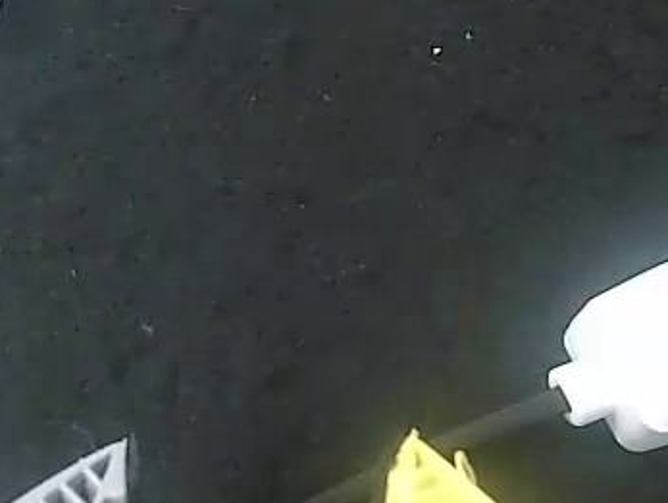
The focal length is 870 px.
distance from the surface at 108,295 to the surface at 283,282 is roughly 0.04 m
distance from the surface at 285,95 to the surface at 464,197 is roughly 0.05 m
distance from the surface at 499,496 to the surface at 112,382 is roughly 0.08 m
